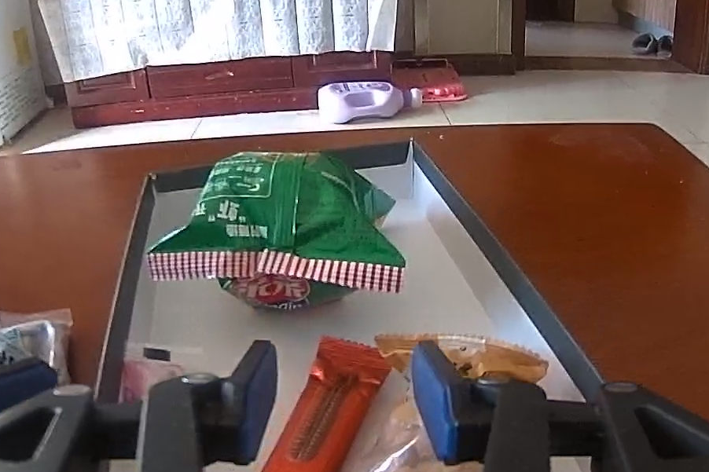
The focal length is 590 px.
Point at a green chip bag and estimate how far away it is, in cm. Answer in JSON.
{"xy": [288, 232], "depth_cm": 24.6}
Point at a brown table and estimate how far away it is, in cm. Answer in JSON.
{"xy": [688, 272], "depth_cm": 29.4}
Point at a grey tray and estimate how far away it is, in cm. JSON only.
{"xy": [500, 264], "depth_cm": 25.2}
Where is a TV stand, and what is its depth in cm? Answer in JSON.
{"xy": [225, 36], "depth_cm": 194.8}
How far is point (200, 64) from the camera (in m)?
2.021
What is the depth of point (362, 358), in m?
0.237
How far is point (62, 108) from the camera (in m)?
2.413
